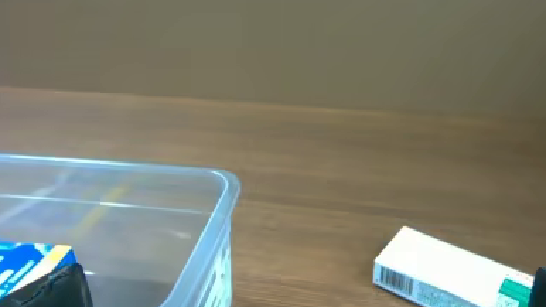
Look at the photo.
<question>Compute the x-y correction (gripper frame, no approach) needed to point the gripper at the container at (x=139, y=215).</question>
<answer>126 millimeters to the left and 118 millimeters down.</answer>
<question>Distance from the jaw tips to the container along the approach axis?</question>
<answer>184 millimeters.</answer>
